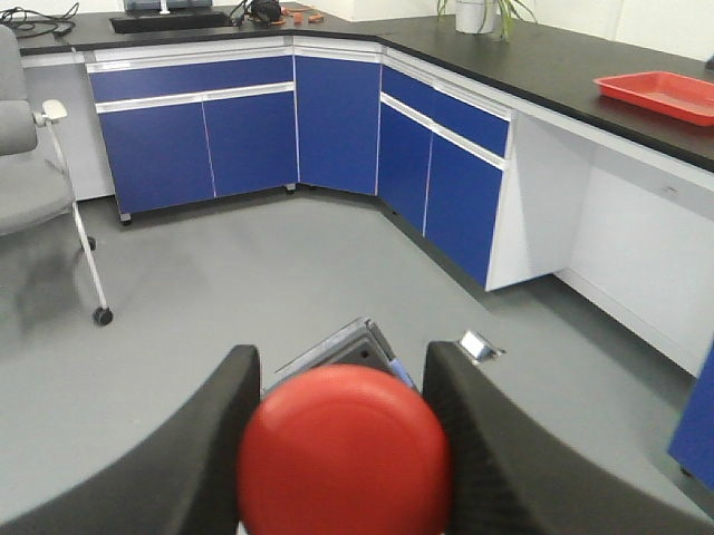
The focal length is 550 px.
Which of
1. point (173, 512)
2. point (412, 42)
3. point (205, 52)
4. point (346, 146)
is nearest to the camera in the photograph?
point (173, 512)

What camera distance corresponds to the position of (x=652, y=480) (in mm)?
1303

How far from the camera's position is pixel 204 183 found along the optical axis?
7.776 ft

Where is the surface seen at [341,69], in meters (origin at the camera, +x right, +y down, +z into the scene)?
(-0.009, -0.701, 2.226)

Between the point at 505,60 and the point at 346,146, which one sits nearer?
the point at 505,60

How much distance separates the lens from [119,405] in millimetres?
1509

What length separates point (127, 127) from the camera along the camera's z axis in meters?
2.139

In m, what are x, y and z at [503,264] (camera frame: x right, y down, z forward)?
(0.520, 0.070, 1.799)

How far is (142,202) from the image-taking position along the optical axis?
7.535 ft

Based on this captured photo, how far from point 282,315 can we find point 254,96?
3.213 ft

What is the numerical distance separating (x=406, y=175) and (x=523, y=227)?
0.573 metres

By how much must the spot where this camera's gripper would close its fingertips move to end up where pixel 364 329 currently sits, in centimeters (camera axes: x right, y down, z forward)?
(0.7, 0.0, 7.2)

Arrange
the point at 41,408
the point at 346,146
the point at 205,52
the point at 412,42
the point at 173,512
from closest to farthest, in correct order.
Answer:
the point at 173,512
the point at 41,408
the point at 412,42
the point at 205,52
the point at 346,146

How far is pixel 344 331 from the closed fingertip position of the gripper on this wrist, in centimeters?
7.1

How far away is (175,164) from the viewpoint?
7.477 feet

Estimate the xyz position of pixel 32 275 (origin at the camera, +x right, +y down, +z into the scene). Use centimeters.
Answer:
(-114.7, 12.1, 204.9)

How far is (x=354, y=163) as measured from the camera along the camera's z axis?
241.2 centimetres

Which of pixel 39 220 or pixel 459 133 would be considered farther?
pixel 459 133

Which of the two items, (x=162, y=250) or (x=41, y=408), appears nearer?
(x=41, y=408)

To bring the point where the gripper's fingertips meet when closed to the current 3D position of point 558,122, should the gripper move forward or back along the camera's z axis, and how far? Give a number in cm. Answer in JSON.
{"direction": "forward", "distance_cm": 124.7}

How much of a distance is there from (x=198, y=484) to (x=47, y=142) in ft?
8.001

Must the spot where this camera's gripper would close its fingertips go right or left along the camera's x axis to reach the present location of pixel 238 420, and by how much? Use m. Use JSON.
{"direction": "left", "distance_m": 0.018}

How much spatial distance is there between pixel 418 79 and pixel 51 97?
1.462 metres

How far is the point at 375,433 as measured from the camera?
0.095m

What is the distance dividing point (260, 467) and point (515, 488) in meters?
0.044

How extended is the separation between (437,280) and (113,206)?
1.511 meters

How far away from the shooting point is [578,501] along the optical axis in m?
0.066
